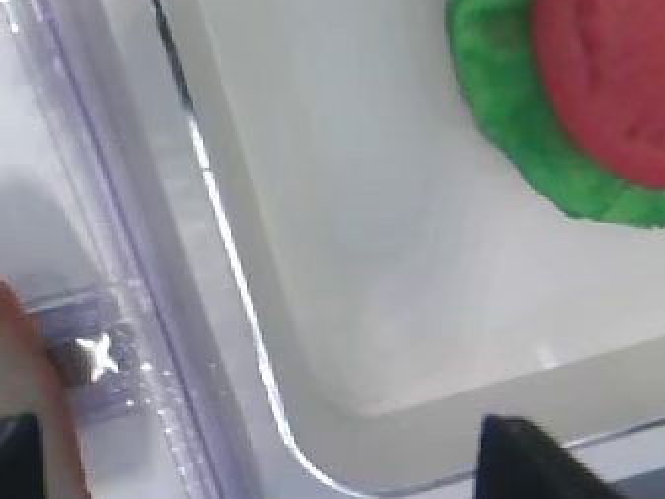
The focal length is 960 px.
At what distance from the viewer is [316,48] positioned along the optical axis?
23.4 centimetres

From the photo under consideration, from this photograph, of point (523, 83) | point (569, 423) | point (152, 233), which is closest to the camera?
point (523, 83)

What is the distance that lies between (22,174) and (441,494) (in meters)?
0.152

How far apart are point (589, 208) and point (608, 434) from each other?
0.069 metres

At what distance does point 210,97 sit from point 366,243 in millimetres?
57

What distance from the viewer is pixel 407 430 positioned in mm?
275

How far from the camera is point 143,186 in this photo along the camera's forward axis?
24.0 centimetres

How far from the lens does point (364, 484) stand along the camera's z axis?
26.6 cm

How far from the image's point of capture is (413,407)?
27.7 centimetres

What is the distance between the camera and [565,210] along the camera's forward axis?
0.237m

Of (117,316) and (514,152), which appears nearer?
(514,152)

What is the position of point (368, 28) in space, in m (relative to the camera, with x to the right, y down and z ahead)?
(0.008, -0.053, 0.234)

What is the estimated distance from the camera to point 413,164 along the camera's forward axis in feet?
0.817

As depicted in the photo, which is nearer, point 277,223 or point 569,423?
point 277,223

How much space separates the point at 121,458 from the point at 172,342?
0.131ft

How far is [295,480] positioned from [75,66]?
133 mm

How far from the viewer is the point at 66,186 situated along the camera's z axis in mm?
238

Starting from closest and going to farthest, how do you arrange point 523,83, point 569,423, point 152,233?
point 523,83, point 152,233, point 569,423

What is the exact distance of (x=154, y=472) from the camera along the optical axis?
0.273 metres

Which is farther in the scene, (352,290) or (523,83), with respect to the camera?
(352,290)

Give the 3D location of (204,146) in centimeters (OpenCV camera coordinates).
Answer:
(-3.2, -2.5, 23.7)

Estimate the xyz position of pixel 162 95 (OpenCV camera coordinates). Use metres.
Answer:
(-0.041, -0.037, 0.231)

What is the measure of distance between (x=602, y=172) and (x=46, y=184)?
0.444ft
